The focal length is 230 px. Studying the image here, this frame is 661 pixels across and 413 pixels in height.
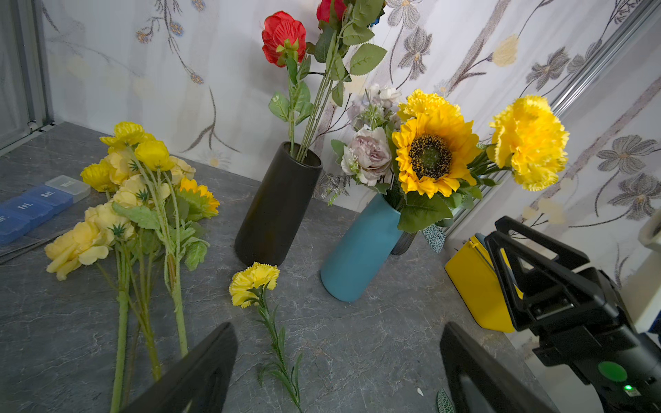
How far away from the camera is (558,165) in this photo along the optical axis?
18.0 centimetres

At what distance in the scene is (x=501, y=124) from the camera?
186 mm

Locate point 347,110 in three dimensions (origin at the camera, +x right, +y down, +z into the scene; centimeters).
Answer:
(3.1, -23.3, 61.3)

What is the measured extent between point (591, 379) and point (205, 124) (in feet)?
2.249

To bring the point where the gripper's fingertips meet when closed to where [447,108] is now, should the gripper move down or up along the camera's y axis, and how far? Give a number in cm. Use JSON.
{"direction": "up", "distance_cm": 14.7}

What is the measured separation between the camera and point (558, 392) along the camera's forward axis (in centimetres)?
58.7

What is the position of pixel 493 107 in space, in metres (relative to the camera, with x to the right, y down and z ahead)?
(0.479, -0.276, 0.704)

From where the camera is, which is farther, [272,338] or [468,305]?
[468,305]

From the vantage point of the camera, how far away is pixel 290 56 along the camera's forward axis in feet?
1.196

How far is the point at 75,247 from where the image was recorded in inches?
10.52

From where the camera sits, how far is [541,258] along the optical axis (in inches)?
7.60

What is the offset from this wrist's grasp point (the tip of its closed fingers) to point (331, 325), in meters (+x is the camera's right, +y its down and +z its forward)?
(-0.007, 0.147, 0.307)

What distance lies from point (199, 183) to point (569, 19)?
39.38 inches

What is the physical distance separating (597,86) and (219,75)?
1017mm

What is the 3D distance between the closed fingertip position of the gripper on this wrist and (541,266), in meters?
0.199

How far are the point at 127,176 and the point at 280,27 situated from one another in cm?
31.3

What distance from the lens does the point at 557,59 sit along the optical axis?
2.169 feet

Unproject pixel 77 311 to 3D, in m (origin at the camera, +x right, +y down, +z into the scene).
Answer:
(-0.289, 0.112, 0.258)

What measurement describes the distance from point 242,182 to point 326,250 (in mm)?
260

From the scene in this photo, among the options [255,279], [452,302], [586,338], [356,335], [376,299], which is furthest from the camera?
[452,302]

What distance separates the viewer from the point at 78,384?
0.221m

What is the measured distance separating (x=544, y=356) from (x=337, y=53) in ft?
1.364

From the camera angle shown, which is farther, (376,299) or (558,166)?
(376,299)

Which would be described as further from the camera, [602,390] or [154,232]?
[154,232]

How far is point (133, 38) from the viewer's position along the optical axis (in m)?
0.428

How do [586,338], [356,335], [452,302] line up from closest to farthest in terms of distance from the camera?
[586,338], [356,335], [452,302]

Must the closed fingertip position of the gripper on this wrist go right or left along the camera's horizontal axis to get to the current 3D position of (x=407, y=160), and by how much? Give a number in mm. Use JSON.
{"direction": "right", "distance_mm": 73}
